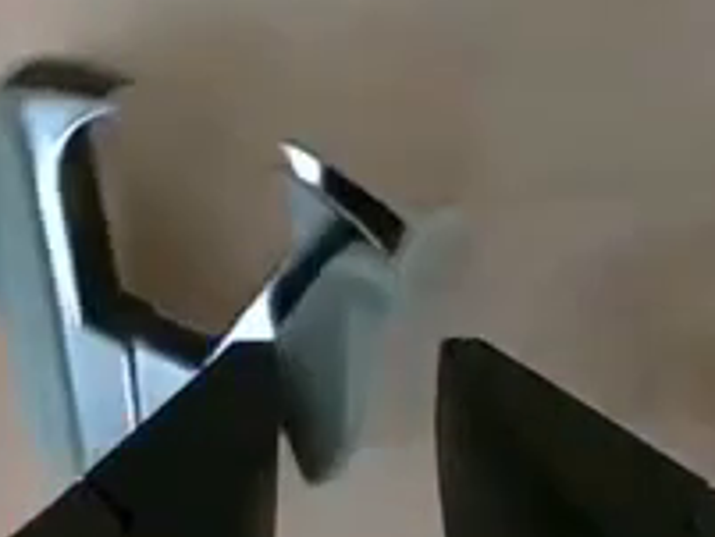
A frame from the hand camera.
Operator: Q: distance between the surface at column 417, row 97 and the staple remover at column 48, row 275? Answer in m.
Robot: Approximately 0.046 m.
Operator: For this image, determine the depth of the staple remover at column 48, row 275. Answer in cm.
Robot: Around 13.0 cm.
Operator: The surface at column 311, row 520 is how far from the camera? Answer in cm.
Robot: Close to 14.1 cm.
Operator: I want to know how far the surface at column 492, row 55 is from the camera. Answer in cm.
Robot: Close to 12.0 cm.
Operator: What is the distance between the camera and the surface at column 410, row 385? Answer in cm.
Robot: Depth: 13.3 cm.
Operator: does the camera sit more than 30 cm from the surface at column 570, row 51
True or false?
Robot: False
